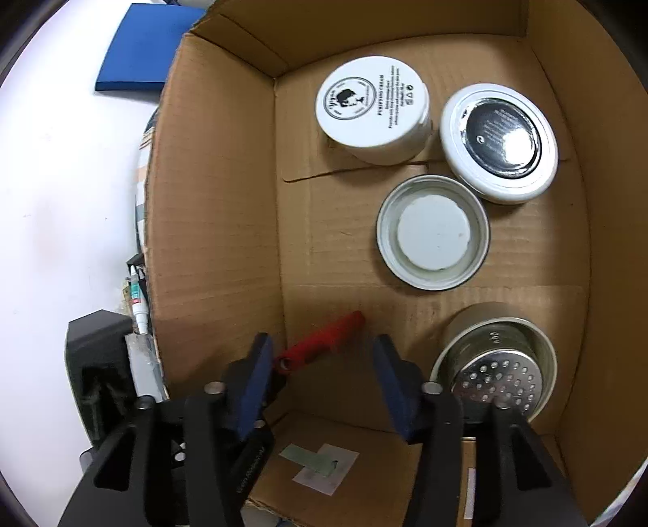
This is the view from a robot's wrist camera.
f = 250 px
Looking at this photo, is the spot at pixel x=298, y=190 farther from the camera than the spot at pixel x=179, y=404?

Yes

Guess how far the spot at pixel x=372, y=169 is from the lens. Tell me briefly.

16.0 cm.

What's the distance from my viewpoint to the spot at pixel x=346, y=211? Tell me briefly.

Estimated at 17.3 cm.

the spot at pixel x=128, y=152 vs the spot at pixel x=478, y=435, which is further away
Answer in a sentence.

The spot at pixel x=128, y=152 is the more distant one.

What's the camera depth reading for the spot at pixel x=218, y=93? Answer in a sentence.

I'd estimate 13.4 cm.

